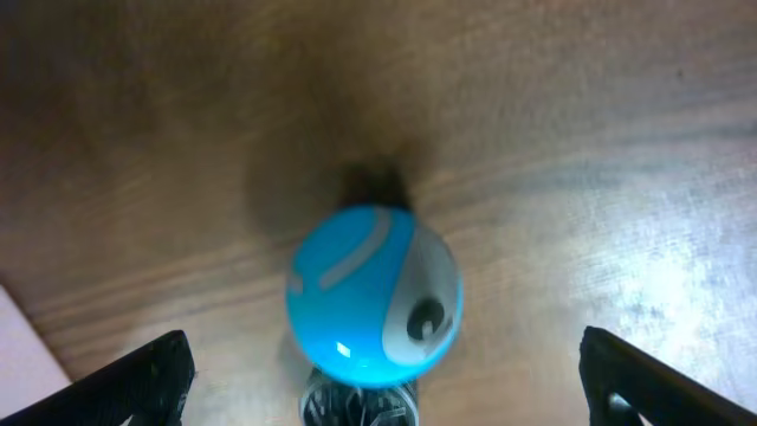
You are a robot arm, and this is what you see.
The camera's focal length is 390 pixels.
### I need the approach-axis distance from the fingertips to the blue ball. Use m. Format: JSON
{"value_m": 0.018}

